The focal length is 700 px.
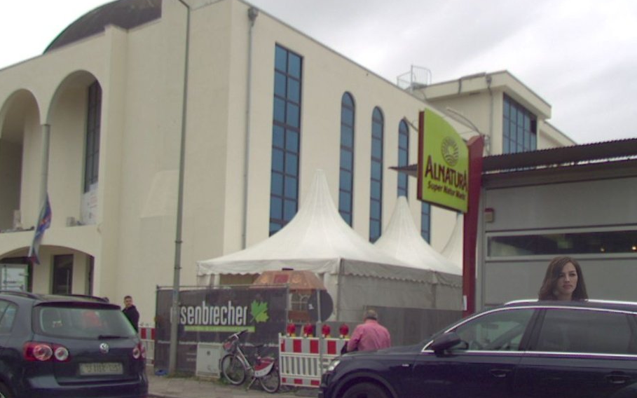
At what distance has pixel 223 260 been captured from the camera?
20014 millimetres

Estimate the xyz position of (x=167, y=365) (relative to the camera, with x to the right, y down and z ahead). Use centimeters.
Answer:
(-166, 177, 748)

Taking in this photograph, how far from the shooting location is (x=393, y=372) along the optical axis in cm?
737

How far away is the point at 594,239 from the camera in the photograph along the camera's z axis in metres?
15.5

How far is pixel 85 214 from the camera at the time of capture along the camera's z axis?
1168 inches

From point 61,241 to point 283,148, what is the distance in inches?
380

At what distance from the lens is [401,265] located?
2002 cm

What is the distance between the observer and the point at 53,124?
31514mm

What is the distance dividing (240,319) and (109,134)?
13969mm

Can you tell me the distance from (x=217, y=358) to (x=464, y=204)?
5.96 m

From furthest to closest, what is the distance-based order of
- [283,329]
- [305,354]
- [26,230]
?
[26,230], [283,329], [305,354]

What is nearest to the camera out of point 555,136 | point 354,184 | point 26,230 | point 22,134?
point 354,184

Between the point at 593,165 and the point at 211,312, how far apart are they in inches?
347

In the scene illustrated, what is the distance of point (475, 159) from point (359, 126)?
15331 mm

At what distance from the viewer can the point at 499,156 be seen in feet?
50.6

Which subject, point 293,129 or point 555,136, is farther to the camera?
point 555,136

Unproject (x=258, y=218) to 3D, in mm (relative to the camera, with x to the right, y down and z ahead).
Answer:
(-2124, 676, 24246)

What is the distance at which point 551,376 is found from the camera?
640 centimetres

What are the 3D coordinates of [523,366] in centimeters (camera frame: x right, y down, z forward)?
(193, 153, 656)

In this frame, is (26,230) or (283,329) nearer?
(283,329)

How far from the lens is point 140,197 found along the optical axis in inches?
1005

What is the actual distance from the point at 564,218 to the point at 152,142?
1524 centimetres

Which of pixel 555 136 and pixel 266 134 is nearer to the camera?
pixel 266 134
